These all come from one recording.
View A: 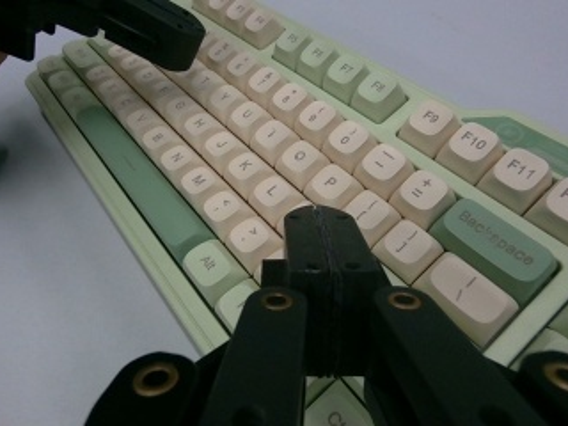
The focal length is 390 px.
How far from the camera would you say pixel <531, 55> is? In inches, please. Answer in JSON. {"result_in": 8.4}
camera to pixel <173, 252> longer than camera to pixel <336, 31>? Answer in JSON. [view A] {"result": false}
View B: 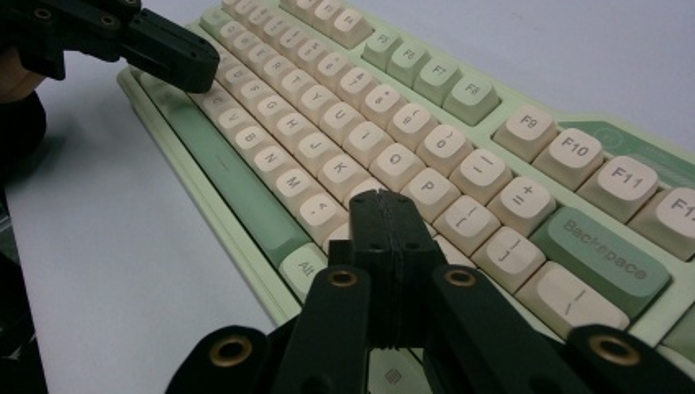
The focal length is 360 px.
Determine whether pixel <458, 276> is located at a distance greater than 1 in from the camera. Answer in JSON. {"result": true}
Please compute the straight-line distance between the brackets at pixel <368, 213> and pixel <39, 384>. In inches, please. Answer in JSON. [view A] {"result_in": 5.9}
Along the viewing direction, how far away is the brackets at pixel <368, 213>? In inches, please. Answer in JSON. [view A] {"result_in": 5.6}
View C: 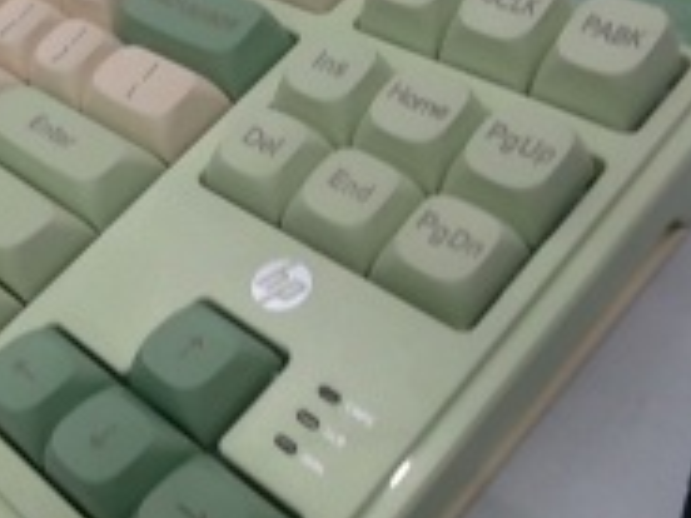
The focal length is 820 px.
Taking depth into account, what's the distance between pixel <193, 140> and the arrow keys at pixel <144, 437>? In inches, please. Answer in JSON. {"result_in": 2.5}
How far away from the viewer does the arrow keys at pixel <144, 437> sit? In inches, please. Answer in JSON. {"result_in": 4.4}
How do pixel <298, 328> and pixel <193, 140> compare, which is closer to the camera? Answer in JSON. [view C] {"result": "pixel <298, 328>"}
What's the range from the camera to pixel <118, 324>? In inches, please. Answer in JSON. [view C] {"result_in": 5.2}
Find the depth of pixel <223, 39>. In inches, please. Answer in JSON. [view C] {"result_in": 6.3}
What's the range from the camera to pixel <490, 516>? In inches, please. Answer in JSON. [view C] {"result_in": 5.2}
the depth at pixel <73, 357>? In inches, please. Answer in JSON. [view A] {"result_in": 6.4}
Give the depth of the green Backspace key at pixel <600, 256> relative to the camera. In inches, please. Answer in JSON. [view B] {"result_in": 4.4}
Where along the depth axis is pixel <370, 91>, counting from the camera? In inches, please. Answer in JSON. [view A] {"result_in": 6.6}
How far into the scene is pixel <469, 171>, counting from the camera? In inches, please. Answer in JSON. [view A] {"result_in": 5.6}
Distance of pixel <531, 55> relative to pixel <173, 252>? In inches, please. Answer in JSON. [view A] {"result_in": 8.6}
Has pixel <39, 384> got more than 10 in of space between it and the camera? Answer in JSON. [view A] {"result": false}
